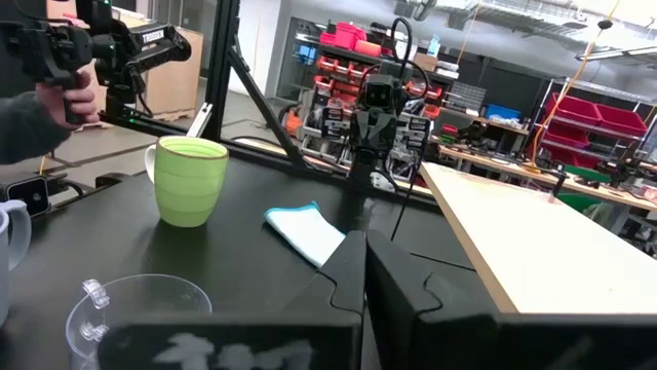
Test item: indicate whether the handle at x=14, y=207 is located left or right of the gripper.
Pretty sure it's left.
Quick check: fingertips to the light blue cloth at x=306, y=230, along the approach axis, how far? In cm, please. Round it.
Around 35 cm to go.
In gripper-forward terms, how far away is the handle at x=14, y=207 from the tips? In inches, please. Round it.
Estimated 6 in.
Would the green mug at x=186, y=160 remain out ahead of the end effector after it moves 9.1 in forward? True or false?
True.
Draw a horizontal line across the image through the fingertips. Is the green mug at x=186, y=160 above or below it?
The green mug at x=186, y=160 appears above the fingertips in the image.
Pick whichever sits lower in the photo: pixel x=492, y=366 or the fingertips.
In the photo, pixel x=492, y=366 appears lower than the fingertips.
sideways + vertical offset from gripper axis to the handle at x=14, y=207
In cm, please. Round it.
Aligning the claw with the handle at x=14, y=207 in the gripper's frame takes 26 cm left and 5 cm down.
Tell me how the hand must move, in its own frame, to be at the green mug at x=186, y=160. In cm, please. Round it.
Go 19 cm left, 6 cm down and 29 cm forward.
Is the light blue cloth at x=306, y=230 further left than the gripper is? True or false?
True.
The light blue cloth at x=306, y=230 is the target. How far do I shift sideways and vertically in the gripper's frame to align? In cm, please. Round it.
It's 5 cm left and 19 cm down.
